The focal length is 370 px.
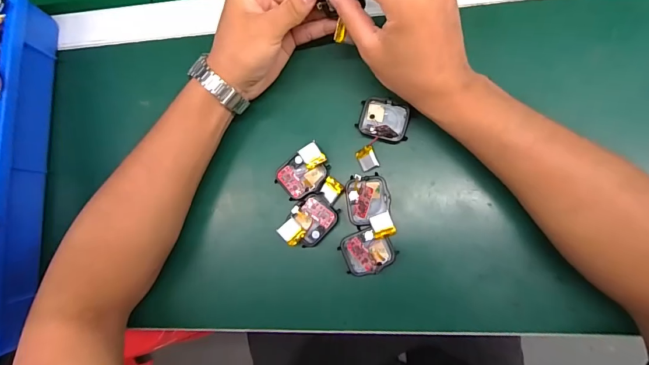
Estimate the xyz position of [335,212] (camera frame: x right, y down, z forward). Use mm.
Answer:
(10, 28, 339)

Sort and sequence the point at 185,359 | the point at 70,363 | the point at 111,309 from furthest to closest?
the point at 185,359 > the point at 111,309 > the point at 70,363

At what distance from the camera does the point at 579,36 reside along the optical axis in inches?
13.00

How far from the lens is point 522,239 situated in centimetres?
31.7

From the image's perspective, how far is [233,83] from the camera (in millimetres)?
316

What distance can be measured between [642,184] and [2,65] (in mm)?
527

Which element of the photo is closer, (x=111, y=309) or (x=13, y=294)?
(x=111, y=309)

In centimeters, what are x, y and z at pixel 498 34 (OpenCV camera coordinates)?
(16.2, -13.8, 34.3)

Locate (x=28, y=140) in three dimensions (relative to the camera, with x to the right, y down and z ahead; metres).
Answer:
(-0.293, -0.041, 0.365)

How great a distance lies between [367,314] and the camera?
0.334 metres

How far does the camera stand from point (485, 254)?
32.2cm

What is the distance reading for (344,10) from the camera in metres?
0.287

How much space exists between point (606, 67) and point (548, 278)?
192mm

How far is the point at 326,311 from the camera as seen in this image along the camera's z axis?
0.343 meters

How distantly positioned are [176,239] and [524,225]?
1.039 ft

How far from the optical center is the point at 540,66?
0.331 metres

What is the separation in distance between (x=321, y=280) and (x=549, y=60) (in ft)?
0.946

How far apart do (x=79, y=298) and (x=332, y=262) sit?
209 mm

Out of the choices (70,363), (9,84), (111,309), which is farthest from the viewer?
(9,84)

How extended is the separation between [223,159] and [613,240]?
1.053 feet

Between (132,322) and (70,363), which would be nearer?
(70,363)

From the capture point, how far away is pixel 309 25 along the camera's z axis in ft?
1.106

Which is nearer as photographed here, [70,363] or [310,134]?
[70,363]
